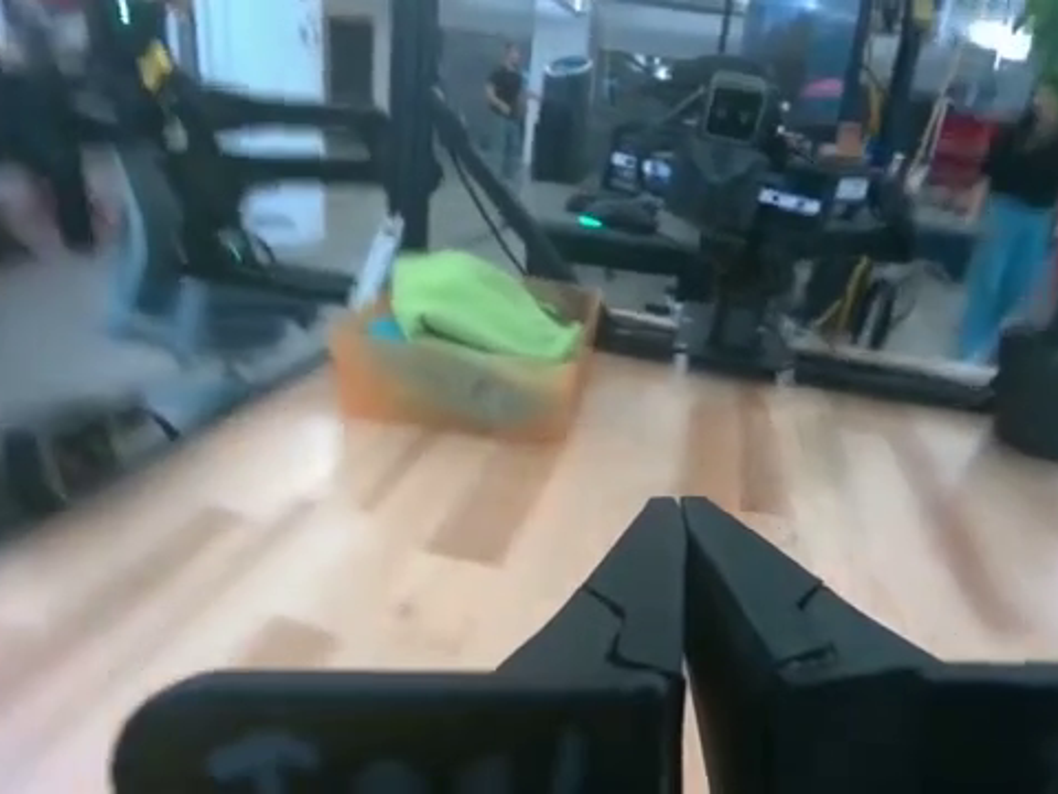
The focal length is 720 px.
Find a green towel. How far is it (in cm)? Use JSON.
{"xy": [461, 301], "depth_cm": 57.7}
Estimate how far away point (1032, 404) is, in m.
0.615
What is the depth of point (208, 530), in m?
0.385
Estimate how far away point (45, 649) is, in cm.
29.7
